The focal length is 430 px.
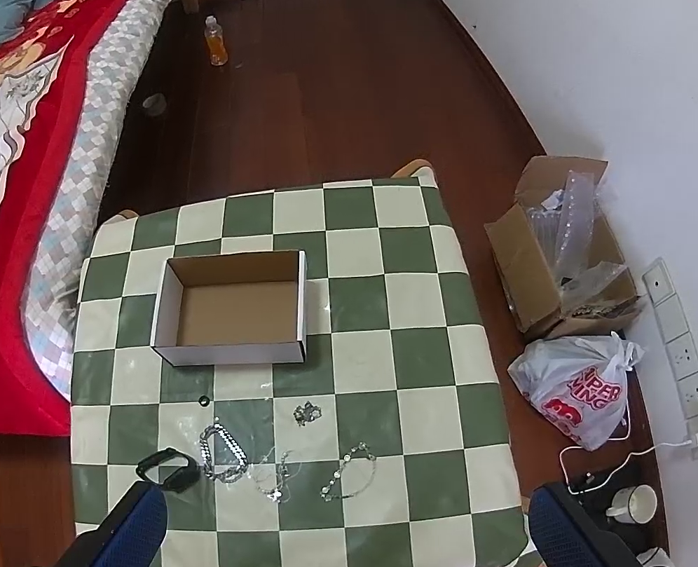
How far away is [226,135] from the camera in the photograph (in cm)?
136.9

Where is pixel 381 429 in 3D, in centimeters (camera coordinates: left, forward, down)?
(-3.9, 49.3, 17.3)

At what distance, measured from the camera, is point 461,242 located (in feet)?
3.874

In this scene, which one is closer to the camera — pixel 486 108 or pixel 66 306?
pixel 66 306

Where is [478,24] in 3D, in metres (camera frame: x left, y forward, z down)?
(-0.527, 1.529, -1.118)

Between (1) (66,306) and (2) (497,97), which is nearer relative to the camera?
(1) (66,306)

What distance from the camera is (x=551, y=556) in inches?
3.22

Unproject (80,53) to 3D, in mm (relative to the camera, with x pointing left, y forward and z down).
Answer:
(689, 865, -648)

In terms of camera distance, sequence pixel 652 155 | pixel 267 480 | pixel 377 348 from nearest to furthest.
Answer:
1. pixel 267 480
2. pixel 377 348
3. pixel 652 155

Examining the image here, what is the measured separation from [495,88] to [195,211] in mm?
1348

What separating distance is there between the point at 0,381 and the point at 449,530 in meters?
0.720

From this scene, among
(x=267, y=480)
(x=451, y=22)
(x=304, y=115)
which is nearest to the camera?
(x=267, y=480)

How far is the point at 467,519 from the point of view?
44.0cm

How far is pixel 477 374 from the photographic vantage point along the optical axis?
0.529 meters

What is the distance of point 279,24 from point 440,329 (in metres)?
1.839

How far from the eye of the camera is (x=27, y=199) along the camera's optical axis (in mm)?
619

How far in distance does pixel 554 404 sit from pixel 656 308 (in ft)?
1.137

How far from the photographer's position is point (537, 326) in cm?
93.4

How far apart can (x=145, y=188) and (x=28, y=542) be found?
1.095 meters

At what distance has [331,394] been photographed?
20.22 inches

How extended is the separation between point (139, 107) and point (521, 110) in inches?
55.65

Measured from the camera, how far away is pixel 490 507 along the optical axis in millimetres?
447

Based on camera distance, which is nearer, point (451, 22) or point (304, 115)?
point (304, 115)
